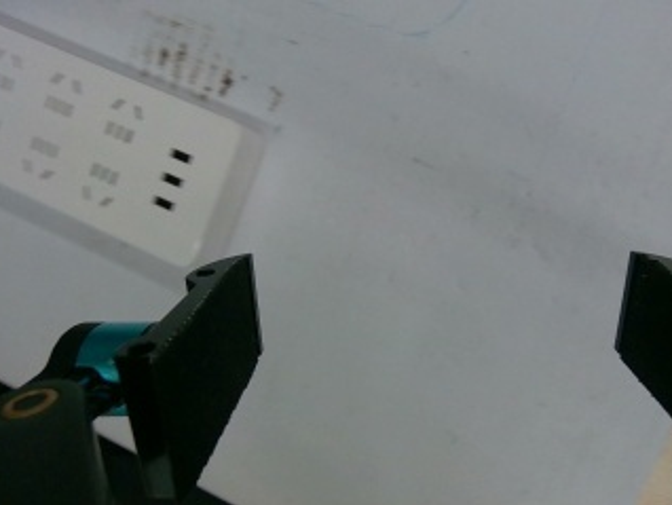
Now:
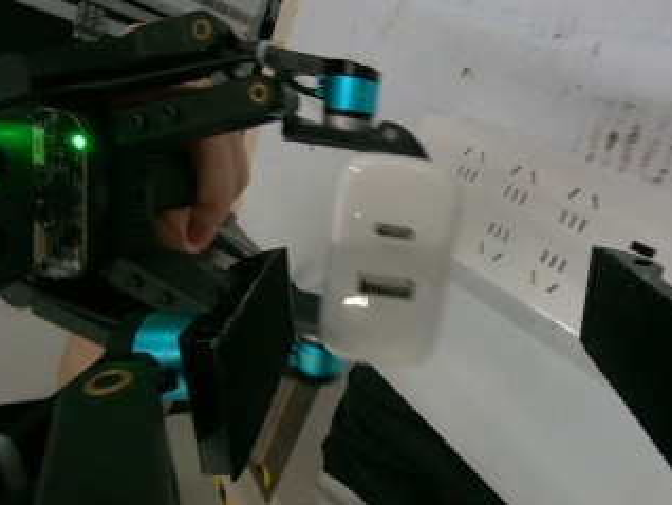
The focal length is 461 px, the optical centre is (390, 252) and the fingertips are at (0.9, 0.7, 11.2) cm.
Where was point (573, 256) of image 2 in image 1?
[124, 168]
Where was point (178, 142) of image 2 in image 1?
out of view
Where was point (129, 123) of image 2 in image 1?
out of view
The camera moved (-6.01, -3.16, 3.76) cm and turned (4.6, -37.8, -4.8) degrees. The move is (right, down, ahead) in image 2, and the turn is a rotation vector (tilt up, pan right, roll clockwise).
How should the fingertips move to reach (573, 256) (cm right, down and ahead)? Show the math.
In image 1: (124, 168)
Lens distortion: small
Corrected for the turn = (124, 168) rotated by (-4.6, 37.8, 4.8) degrees = (459, 208)
Shift in x = 459 − 573 = -114 px
Pixels from centre = 459 − 390 = 69 px
Depth = (focal length × move right − pixels from centre × move ahead) ÷ shift = (461 × (-6.01) − 69 × 3.76) ÷ (-114) = (-2770.61 − 259.44) ÷ (-114) = -3030.05 ÷ (-114) = 26.6 cm
Right of the camera = (x − centre x) × depth ÷ focal length = (573 − 390) × 26.6 ÷ 461 = 10.6 cm
Down from the camera = (y − centre y) × depth ÷ focal length = (256 − 252) × 26.6 ÷ 461 = 0.2 cm
Offset = (right, down, depth) − fingertips = (10.6, 0.2, 26.6) − (0.9, 0.7, 11.2) = (9.7, -0.5, 15.4) cm
If I closed now, would that point be between the fingertips? no
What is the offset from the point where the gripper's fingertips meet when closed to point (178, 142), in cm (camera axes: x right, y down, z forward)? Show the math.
In image 1: out of view, so can't triangulate
Depth by eye ≈ 13.7 cm
Right of the camera = (x − centre x) × depth ÷ focal length = (178 − 390) × 13.7 ÷ 461 = -6.3 cm
Down from the camera = (y − centre y) × depth ÷ focal length = (142 − 252) × 13.7 ÷ 461 = -3.3 cm
Offset = (right, down, depth) − fingertips = (-6.3, -3.3, 13.7) − (0.9, 0.7, 11.2) = (-7.2, -4.0, 2.5) cm
If I closed now, would that point be between the fingertips? no
